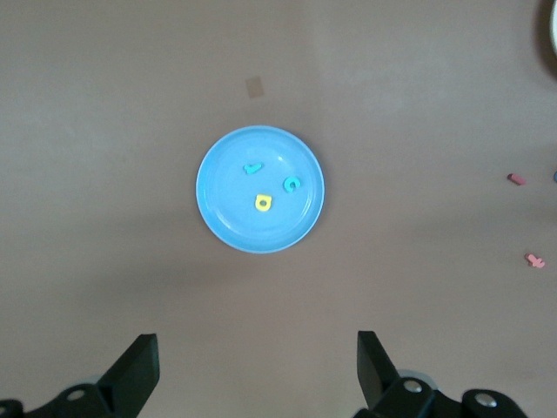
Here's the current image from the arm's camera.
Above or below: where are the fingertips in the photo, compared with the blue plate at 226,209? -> The fingertips appear below the blue plate at 226,209 in the photo.
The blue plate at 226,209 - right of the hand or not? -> No
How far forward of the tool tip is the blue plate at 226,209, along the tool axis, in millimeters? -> In the gripper's forward direction, the gap from the tips to the blue plate at 226,209 measures 382 mm.
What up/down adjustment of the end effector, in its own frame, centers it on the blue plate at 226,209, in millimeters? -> The gripper's vertical error to the blue plate at 226,209, expressed in its own frame, is 34 mm up.
